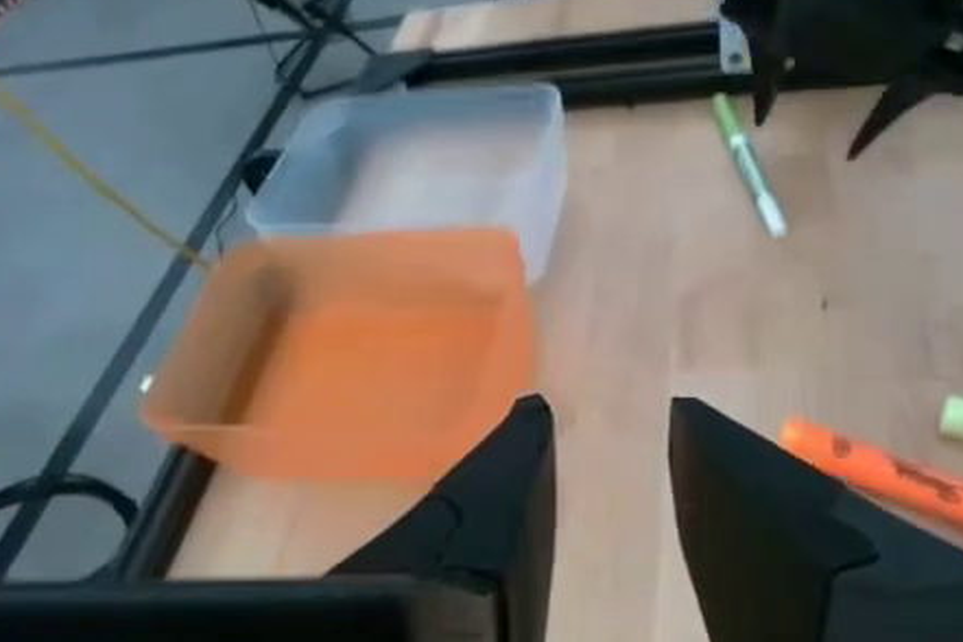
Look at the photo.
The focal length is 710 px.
Whether the orange plastic bin at pixel [348, 361] is to the gripper's right. True or false?
False.
how much further forward from the gripper tips to the orange plastic bin at pixel [348, 361]
(Unit: mm)
About 290 mm along the axis.
